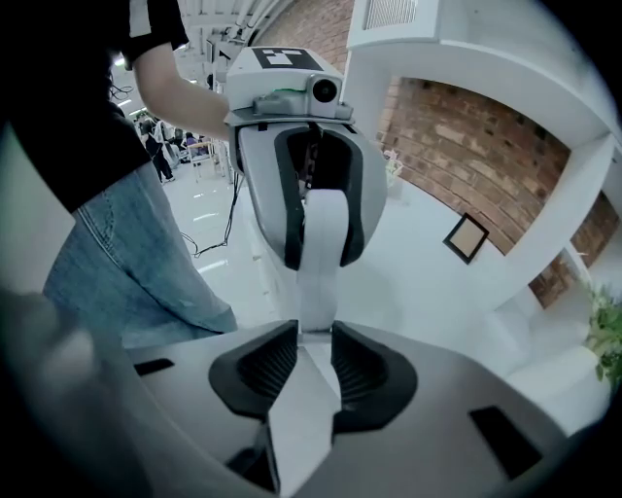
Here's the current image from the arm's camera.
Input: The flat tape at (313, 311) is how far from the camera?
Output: 8.3 cm.
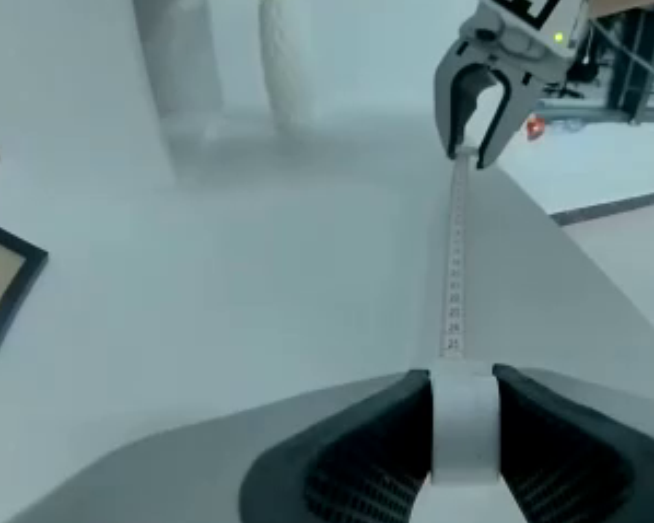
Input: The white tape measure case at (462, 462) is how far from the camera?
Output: 8.8 cm.
